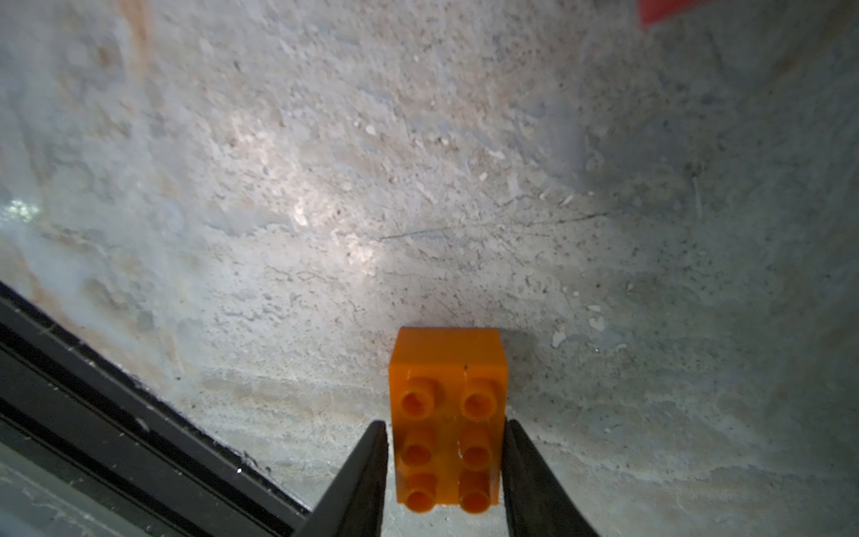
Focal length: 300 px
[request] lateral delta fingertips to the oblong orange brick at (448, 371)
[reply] Right: 3 mm.
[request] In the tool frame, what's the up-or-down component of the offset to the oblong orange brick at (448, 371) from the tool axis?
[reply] Up: 29 mm.
